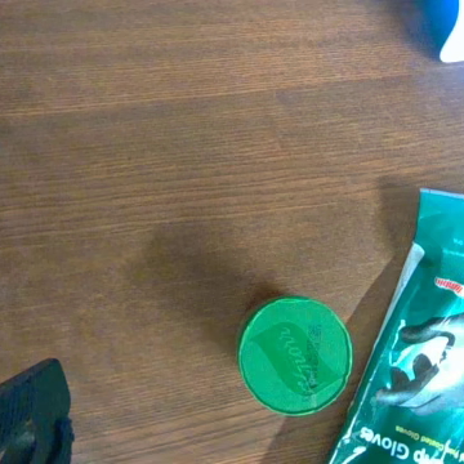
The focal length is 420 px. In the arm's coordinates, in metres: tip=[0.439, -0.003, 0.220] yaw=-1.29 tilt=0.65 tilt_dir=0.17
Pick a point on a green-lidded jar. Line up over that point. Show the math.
Green-lidded jar: at (294, 337)
Spot straight below the gripper: (253, 340)
Offset right in the image ≈ 0.023 m
Offset up in the image ≈ 0.002 m
Image right, in the arm's axes = (cos(yaw), sin(yaw)) = (cos(-1.29), sin(-1.29)) = (0.277, -0.961)
Image up, in the arm's axes = (-sin(yaw), cos(yaw)) = (0.961, 0.277)
Move = offset right * image right + offset up * image up = 0.023 * (0.277, -0.961) + 0.002 * (0.961, 0.277) = (0.008, -0.022) m
Target = tip + move = (0.439, -0.003) + (0.008, -0.022) = (0.447, -0.025) m
Length of the move = sqrt(0.008^2 + (-0.022)^2) = 0.023 m
Already lined up (within 0.02 m)? 0.023 >= 0.02, so no
